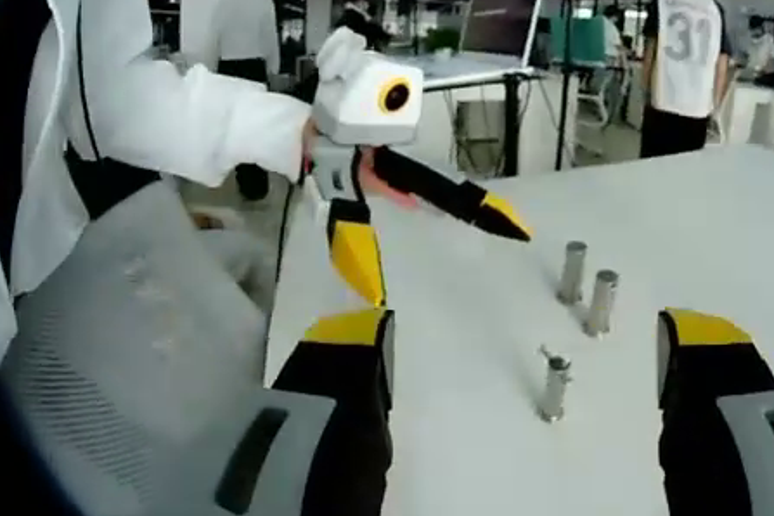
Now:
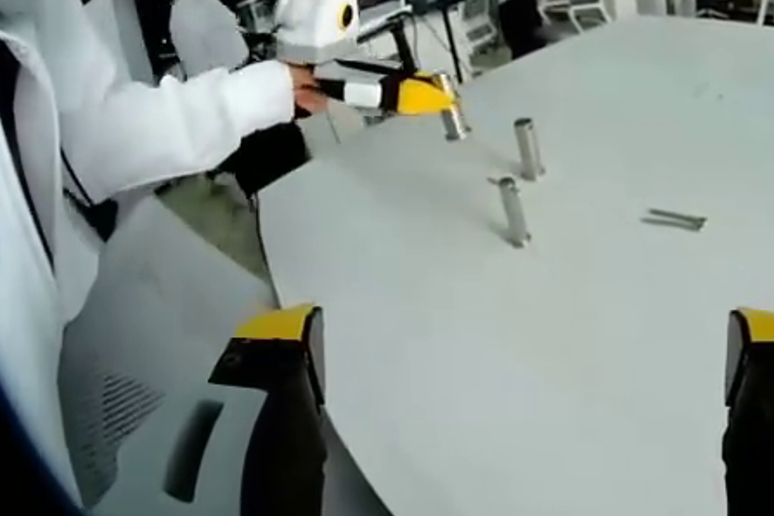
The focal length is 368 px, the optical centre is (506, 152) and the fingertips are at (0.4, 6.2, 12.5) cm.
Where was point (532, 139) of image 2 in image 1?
[610, 296]
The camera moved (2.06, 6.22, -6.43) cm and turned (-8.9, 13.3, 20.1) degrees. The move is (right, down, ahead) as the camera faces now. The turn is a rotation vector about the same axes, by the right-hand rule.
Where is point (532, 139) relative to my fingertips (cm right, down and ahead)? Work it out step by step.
In image 1: (610, 296)
Lens distortion: too large to triangulate
Estimated depth ≈ 36.8 cm
Right of the camera = (x - centre x) · depth / focal length = (532 - 506) · 36.8 / 368 = 2.6 cm
Down from the camera = (y - centre y) · depth / focal length = (139 - 152) · 36.8 / 368 = -1.3 cm
Offset = (right, down, depth) - fingertips = (2.6, -1.3, 36.8) - (0.4, 6.2, 12.5) = (2.2, -7.5, 24.3) cm
Between the fingers? no
